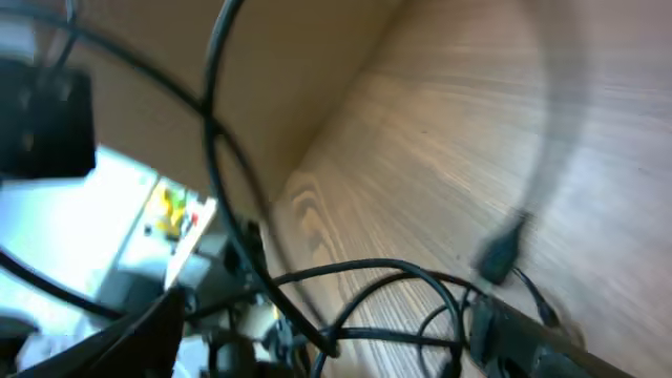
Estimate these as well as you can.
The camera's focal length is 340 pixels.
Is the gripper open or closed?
can't tell from this view
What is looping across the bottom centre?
a black cable
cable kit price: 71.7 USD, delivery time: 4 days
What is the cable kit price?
71.7 USD
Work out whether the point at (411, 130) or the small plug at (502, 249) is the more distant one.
point at (411, 130)
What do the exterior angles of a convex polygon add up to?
They add up to 360 degrees, taking one at each vertex.
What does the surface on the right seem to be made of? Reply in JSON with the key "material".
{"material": "wood"}
